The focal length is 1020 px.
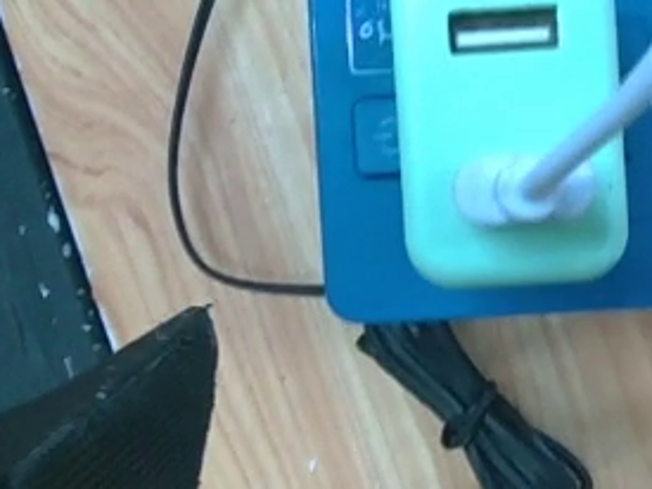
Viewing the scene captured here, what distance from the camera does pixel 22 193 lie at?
0.893 feet

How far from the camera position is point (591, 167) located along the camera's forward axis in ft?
0.354

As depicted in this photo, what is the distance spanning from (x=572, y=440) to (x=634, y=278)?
0.097m

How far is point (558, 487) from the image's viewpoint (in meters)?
0.225

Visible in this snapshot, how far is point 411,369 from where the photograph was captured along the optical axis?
232 millimetres

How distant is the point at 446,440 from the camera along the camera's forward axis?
232mm

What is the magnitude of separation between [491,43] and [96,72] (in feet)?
0.567

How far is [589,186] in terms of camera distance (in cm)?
10.8

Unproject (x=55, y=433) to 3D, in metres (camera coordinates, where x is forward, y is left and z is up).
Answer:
(0.102, 0.025, -0.018)

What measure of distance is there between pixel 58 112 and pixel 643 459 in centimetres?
16.9

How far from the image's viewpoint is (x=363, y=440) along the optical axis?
0.253 m

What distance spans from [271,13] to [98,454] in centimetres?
16.7

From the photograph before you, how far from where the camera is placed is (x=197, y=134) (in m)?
0.262

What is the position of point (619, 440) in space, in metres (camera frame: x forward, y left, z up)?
(0.238, -0.070, -0.047)

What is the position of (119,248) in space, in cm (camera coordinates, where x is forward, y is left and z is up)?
(26.7, 5.0, -0.1)

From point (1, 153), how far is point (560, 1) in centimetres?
19.4

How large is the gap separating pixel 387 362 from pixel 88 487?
0.434 ft

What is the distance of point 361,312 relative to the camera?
165 millimetres
